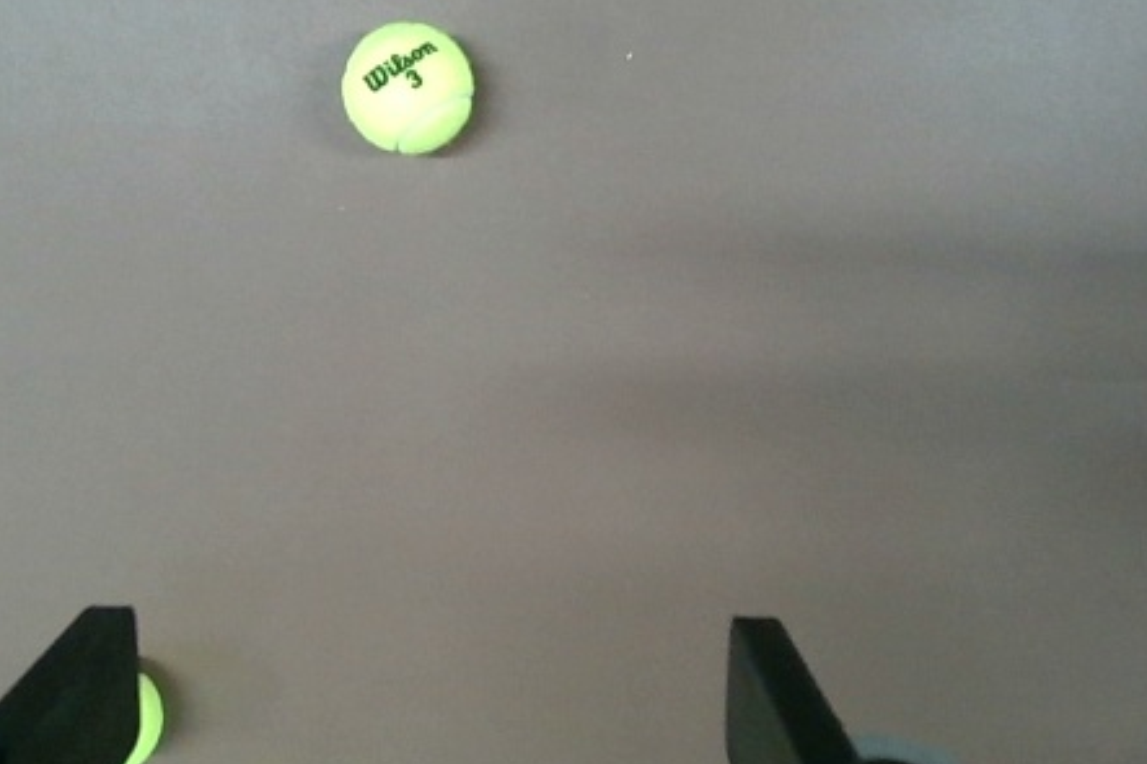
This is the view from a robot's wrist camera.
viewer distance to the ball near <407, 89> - 507 mm
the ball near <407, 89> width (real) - 70 mm
